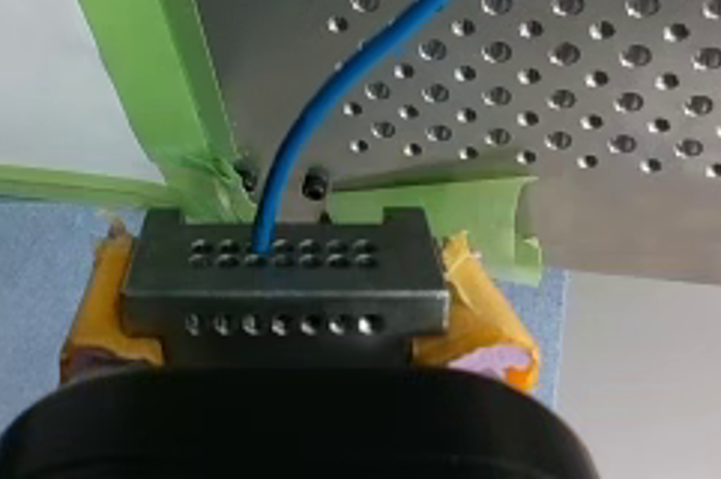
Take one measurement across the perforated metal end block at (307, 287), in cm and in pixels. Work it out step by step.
Real size ≈ 4.0 cm
Endpoints: (124, 287), (444, 287)
Size in the image = 444 − 124 = 320 px
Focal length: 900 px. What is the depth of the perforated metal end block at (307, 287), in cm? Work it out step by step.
Distance from the camera = focal length × real size / size in the image = 900 × 4.0 / 320 = 11.2 cm
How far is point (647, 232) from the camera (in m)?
0.341
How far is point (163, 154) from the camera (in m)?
0.380
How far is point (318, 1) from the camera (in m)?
0.292
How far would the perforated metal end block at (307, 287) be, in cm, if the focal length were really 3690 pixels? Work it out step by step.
Distance from the camera = focal length × real size / size in the image = 3690 × 4.0 / 320 = 46.1 cm
